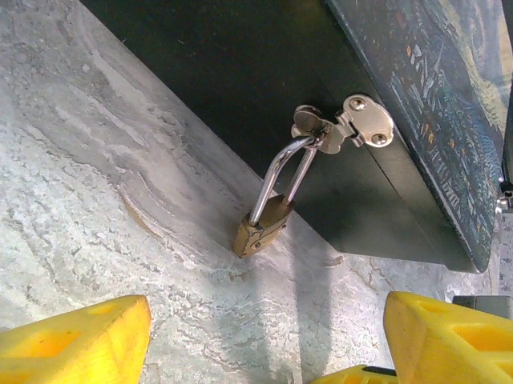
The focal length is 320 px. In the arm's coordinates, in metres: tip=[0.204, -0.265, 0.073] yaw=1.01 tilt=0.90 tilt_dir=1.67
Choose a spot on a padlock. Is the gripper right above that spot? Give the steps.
Padlock: at (260, 229)
Going straight down, the gripper lands at: (168, 279)
Gap right in the picture ≈ 0.030 m
Gap up in the picture ≈ 0.021 m
Picture right, in the arm's axes = (cos(yaw), sin(yaw)) = (cos(1.01), sin(1.01)) = (0.532, 0.847)
Picture up, in the arm's axes = (-sin(yaw), cos(yaw)) = (-0.847, 0.532)
Move = gap right * picture right + gap up * picture up = 0.030 * (0.532, 0.847) + 0.021 * (-0.847, 0.532) = (-0.002, 0.037) m
Target = tip + move = (0.204, -0.265) + (-0.002, 0.037) = (0.202, -0.228) m
Distance to move = sqrt((-0.002)^2 + 0.037^2) = 0.037 m
Lined up (within 0.02 m)? 0.037 >= 0.02, so no
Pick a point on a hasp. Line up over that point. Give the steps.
Hasp: at (353, 128)
Going straight down, the gripper lands at: (168, 279)
Gap right in the picture ≈ 0.027 m
Gap up in the picture ≈ 0.056 m
Picture right, in the arm's axes = (cos(yaw), sin(yaw)) = (cos(1.01), sin(1.01)) = (0.532, 0.847)
Picture up, in the arm's axes = (-sin(yaw), cos(yaw)) = (-0.847, 0.532)
Move = gap right * picture right + gap up * picture up = 0.027 * (0.532, 0.847) + 0.056 * (-0.847, 0.532) = (-0.033, 0.053) m
Target = tip + move = (0.204, -0.265) + (-0.033, 0.053) = (0.171, -0.212) m
Distance to move = sqrt((-0.033)^2 + 0.053^2) = 0.062 m
Lined up to begin with (within 0.02 m)? 0.062 >= 0.02, so no
